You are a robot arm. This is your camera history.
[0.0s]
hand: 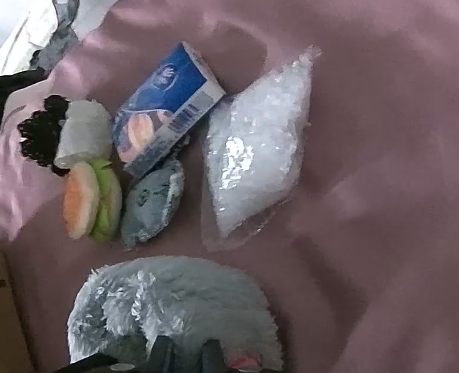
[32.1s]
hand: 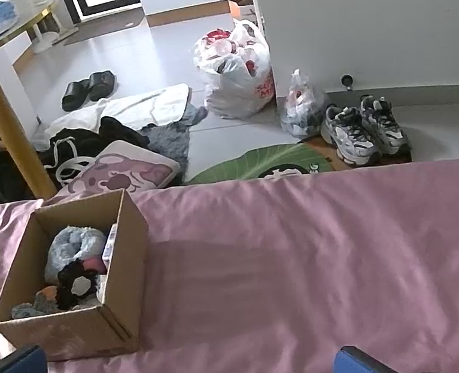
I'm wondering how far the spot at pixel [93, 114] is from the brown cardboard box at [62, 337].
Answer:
1479mm.
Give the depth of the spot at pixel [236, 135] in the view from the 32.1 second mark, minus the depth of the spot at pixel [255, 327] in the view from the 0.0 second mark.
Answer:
1368mm.
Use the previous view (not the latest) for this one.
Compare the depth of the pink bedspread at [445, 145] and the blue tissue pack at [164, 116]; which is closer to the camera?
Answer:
The pink bedspread.
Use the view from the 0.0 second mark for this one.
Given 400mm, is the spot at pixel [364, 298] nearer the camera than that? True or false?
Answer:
True.
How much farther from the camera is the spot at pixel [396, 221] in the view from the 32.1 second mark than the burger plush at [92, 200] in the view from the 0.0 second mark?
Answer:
297mm.
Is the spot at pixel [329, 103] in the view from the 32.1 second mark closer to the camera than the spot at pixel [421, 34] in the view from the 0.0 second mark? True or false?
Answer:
False.
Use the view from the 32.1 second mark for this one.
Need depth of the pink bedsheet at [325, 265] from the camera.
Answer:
504mm.
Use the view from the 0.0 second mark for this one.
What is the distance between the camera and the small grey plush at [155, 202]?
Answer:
221mm.
